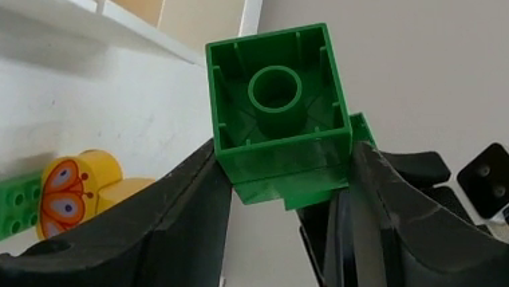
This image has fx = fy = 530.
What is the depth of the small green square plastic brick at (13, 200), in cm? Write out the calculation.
True size ≈ 3.3 cm
Edges: (9, 236), (16, 177)
Size in pixels = √((16 − 9)² + (236 − 177)²) = 59 px
Depth = focal length × true size ÷ size in pixels = 530 × 3.3 ÷ 59 = 29.6 cm
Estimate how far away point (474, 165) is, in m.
0.36
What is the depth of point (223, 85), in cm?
14.0
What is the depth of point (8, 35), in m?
0.29
